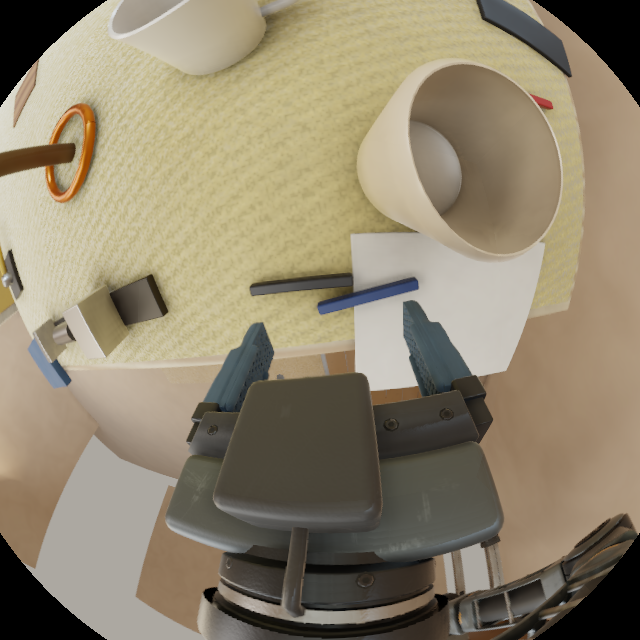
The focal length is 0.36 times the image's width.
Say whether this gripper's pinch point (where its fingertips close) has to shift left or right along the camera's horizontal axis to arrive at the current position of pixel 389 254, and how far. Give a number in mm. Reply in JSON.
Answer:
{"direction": "right", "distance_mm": 47}

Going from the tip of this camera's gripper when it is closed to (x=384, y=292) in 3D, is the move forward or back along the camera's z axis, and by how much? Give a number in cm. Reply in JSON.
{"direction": "forward", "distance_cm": 2.9}

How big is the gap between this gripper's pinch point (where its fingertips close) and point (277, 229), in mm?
93

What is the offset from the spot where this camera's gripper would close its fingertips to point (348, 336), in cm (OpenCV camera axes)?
(1.8, 1.0, 6.9)

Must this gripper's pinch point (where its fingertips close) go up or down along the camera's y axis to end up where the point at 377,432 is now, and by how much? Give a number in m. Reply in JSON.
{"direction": "down", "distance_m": 0.027}

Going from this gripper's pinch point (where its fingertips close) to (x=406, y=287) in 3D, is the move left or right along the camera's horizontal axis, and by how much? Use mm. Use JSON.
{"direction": "right", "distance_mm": 62}

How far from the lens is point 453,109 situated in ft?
0.267

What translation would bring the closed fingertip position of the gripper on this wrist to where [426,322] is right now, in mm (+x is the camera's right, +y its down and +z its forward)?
(48, -5, -41)

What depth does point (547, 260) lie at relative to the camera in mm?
166

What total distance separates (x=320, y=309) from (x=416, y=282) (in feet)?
0.279

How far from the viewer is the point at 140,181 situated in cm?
14.6

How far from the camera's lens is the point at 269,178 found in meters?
0.154

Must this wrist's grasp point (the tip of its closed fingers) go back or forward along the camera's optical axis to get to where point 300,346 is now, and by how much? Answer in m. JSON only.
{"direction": "forward", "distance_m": 0.088}

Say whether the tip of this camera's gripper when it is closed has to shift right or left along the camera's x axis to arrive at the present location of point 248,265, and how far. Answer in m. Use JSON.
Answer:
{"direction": "left", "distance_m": 0.072}

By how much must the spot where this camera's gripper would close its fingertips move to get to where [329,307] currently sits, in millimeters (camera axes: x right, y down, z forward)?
(-2, -17, 38)

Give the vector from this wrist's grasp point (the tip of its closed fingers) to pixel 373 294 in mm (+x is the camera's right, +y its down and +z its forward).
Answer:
(35, -27, 30)

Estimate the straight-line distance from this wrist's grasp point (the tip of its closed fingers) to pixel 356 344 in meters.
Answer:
0.077

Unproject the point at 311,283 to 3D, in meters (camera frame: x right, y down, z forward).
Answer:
(-0.007, -0.030, 0.189)
